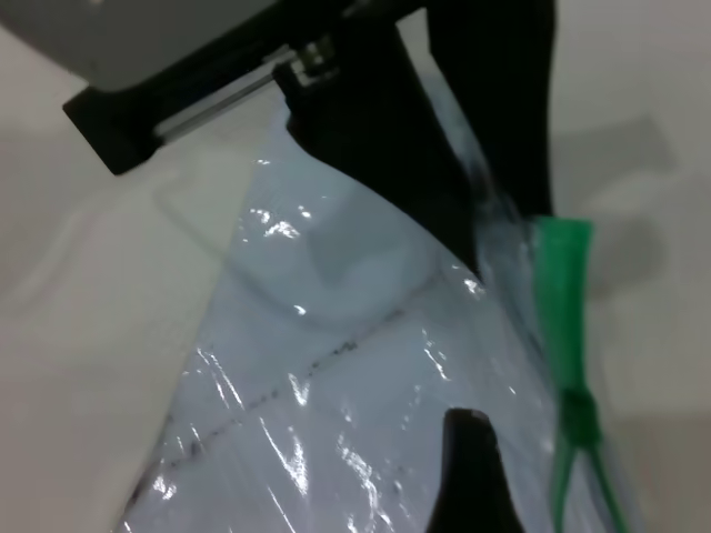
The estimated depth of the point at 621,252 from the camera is 281 mm.
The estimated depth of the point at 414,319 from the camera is 298 mm.
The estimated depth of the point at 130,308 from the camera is 343 mm.
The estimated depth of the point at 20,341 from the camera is 358 mm.
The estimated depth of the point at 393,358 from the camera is 296 mm.
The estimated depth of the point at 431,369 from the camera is 290 mm.
